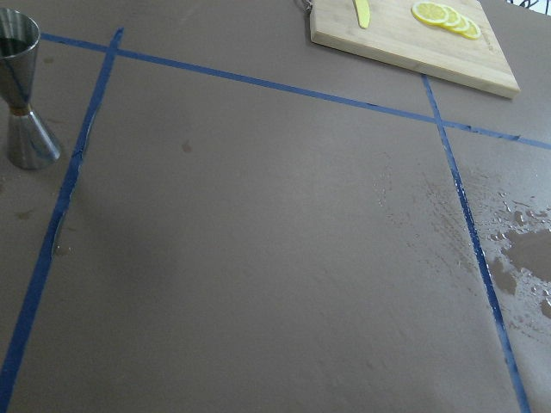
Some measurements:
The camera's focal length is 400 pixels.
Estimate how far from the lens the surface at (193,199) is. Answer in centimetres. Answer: About 35.7 cm
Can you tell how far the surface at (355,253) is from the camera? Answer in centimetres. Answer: About 37.7 cm
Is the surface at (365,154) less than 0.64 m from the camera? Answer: Yes
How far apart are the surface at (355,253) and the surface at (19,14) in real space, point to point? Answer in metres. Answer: About 0.316 m
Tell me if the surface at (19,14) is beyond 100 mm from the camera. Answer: Yes
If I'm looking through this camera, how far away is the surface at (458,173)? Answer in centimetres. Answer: About 47.9 cm
